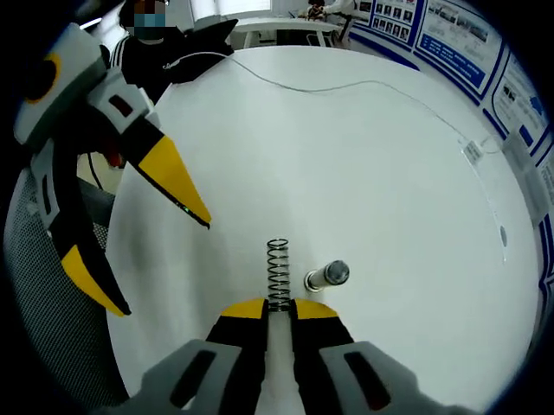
1. How wide is the spring from the gripper's point of view?
Approx. 0.6 inches
2. If I'm looking through this camera, how far away is the spring?
Approx. 5.3 inches
